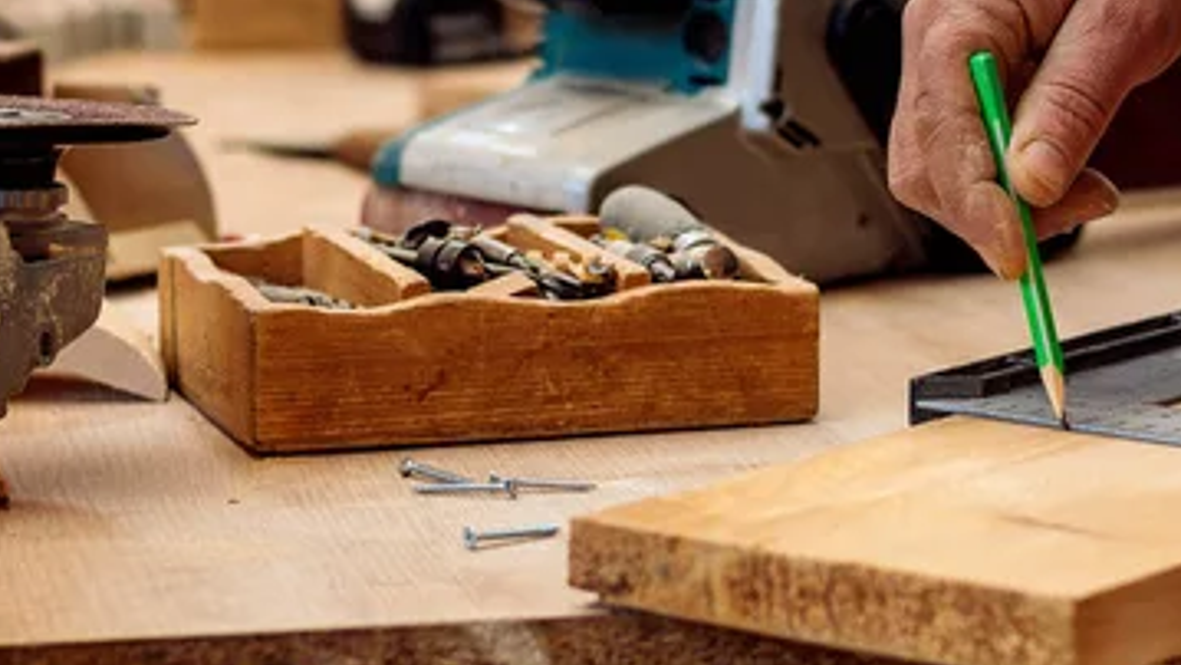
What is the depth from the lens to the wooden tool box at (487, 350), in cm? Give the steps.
Opposite edges: (160, 350), (822, 313)
Physical span parallel to the image plane ≈ 23.1 cm
Span in the image = √((822 − 160)² + (350 − 313)²) = 663 px
Focal length ≈ 4980 px
Distance from the camera = focal length × physical span / span in the image = 4980 × 23.1 / 663 = 173.5 cm
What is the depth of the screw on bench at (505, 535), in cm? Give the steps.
Opposite edges: (461, 538), (559, 534)
Physical span parallel to the image plane ≈ 3.1 cm
Span in the image = √((559 − 461)² + (538 − 534)²) = 98 px
Distance from the camera = focal length × physical span / span in the image = 4980 × 3.1 / 98 = 157.5 cm
